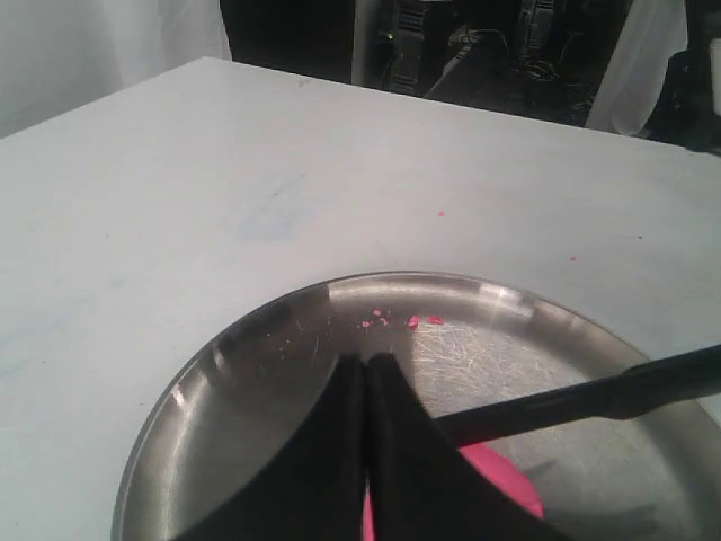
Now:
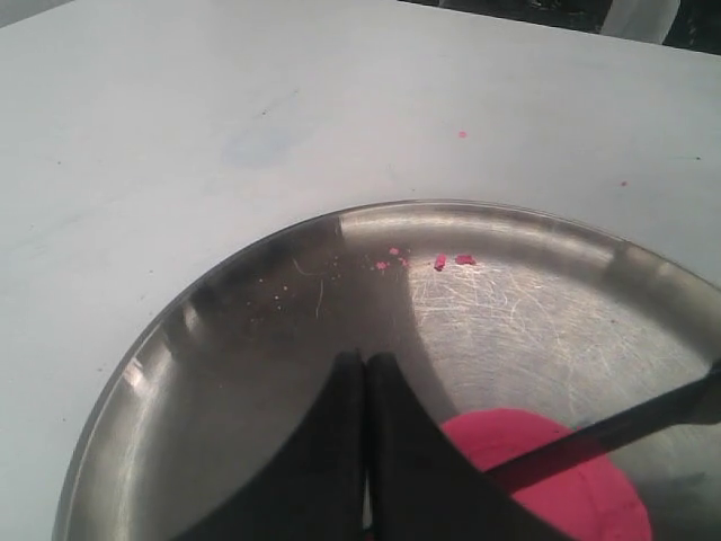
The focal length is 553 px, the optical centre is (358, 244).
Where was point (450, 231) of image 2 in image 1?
[423, 297]
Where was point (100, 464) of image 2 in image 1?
[146, 473]
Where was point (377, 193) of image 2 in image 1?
[367, 263]
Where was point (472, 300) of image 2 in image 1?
[438, 353]
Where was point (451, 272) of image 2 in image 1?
[422, 330]
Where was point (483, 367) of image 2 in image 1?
[443, 408]
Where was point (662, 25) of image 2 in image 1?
[647, 102]
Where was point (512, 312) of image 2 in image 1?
[469, 364]
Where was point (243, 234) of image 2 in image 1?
[256, 297]
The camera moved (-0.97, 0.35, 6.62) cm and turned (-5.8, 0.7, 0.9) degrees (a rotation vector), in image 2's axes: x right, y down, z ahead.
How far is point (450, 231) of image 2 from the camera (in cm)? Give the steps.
Same point in image 1: (423, 297)
Lens distortion: small
Corrected for the turn = (423, 297) rotated by (5.8, -0.7, -0.9) degrees = (416, 240)
Shift in x = 416 − 450 = -34 px
Pixels from centre = 416 − 358 = 58 px
Depth = (focal length × move right − pixels from centre × move ahead) / shift = (553 × (-0.97) − 58 × 6.62) / (-34) = (-536.41 − 383.96) / (-34) = -920.37 / (-34) = 27.1 cm
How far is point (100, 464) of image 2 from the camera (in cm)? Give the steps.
Same point in image 1: (146, 473)
Lens distortion: small
Corrected for the turn = (146, 473) rotated by (5.8, -0.7, -0.9) degrees = (149, 414)
Shift in y = 414 − 464 = -50 px
Pixels from centre = 414 − 244 = 170 px
Depth = (focal length × move down − pixels from centre × move ahead) / shift = (553 × 0.35 − 170 × 6.62) / (-50) = (193.55 − 1125.4) / (-50) = -931.85 / (-50) = 18.6 cm
